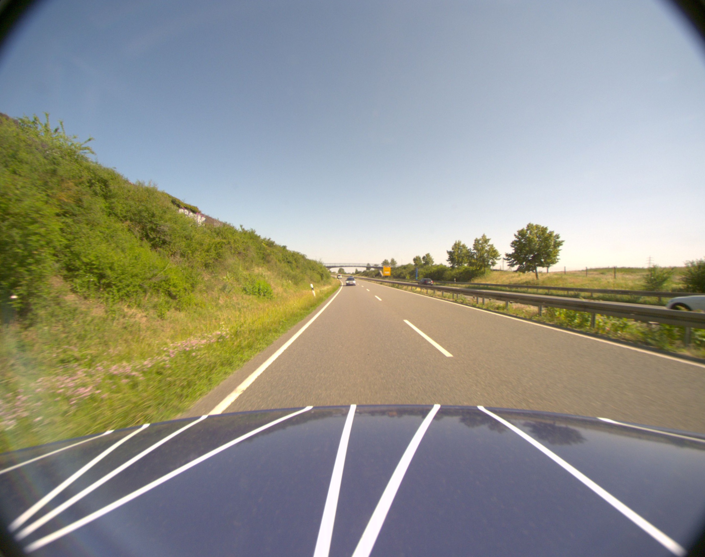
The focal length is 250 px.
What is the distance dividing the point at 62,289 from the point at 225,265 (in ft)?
30.9

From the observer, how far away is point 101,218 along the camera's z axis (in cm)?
962

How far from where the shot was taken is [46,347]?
5.07m

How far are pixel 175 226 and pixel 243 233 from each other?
1547 cm

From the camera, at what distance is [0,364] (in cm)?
426

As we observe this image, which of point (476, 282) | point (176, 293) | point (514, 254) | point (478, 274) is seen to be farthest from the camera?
point (478, 274)

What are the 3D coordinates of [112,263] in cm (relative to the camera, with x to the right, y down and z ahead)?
(-715, -53, 734)

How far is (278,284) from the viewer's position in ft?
78.1

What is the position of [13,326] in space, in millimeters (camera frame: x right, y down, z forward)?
(-7036, 940, 5111)

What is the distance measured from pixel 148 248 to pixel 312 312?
7677mm

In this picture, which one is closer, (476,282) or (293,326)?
(293,326)

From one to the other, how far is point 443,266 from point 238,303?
5925 cm

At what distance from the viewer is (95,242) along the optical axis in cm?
733

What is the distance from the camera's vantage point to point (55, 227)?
15.7 feet

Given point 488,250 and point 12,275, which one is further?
point 488,250

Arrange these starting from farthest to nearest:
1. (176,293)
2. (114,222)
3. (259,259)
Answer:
(259,259) → (114,222) → (176,293)

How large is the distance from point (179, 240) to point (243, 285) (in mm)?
4568

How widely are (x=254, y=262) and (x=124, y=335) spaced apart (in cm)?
1920

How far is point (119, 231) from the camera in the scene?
9.55 m

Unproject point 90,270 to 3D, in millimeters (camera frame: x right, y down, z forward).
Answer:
(-7880, -316, 7399)

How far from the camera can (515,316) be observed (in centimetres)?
1018

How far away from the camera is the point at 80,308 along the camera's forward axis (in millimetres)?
6382
